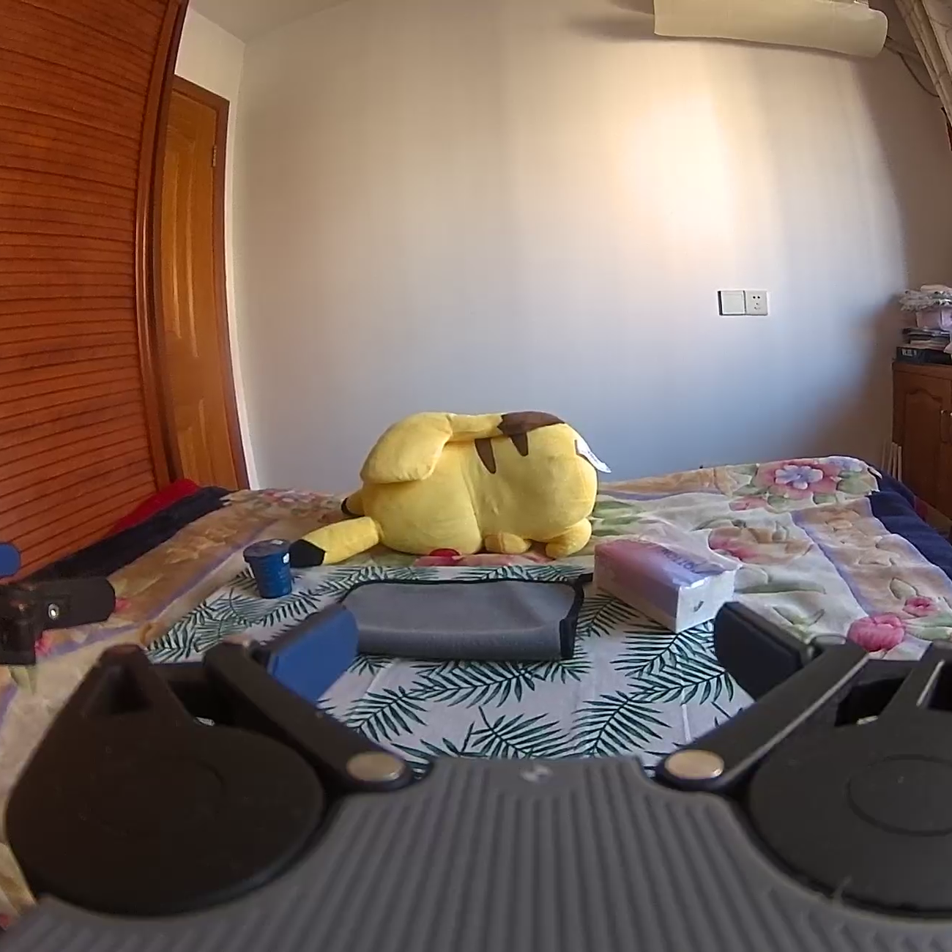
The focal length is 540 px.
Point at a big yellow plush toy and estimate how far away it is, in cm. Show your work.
Location: (447, 480)
Edge pixels: (445, 413), (450, 549)
Size in pixels = sqrt((450 - 445)^2 + (549 - 413)^2) = 136 px
Real size ≈ 21.0 cm
Depth = focal length * real size / size in pixels = 540 * 21.0 / 136 = 83.4 cm
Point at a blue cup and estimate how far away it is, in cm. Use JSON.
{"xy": [269, 560], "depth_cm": 63.1}
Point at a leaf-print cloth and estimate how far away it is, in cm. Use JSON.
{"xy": [638, 689], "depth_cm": 43.9}
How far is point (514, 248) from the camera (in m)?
1.681
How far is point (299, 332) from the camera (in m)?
1.821
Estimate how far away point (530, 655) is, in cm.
48.7
